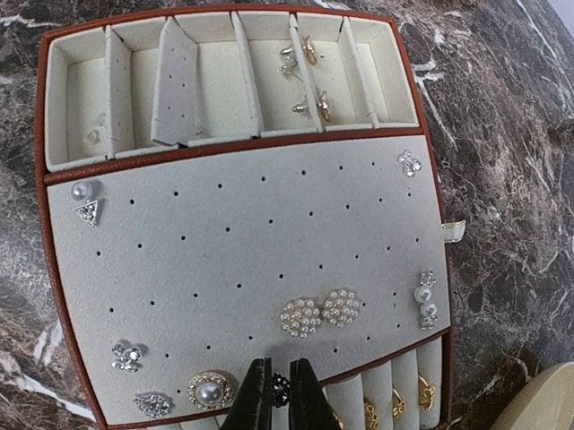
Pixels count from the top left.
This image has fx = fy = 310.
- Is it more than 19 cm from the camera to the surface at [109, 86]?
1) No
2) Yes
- 1) No
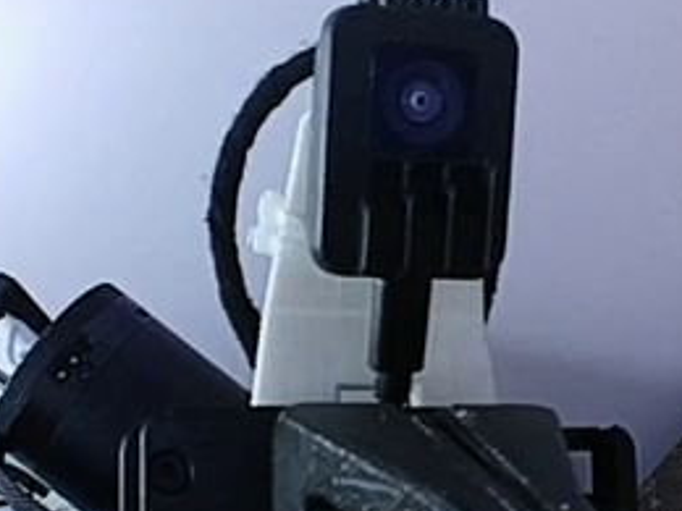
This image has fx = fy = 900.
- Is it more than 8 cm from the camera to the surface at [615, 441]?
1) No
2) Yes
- 2) Yes
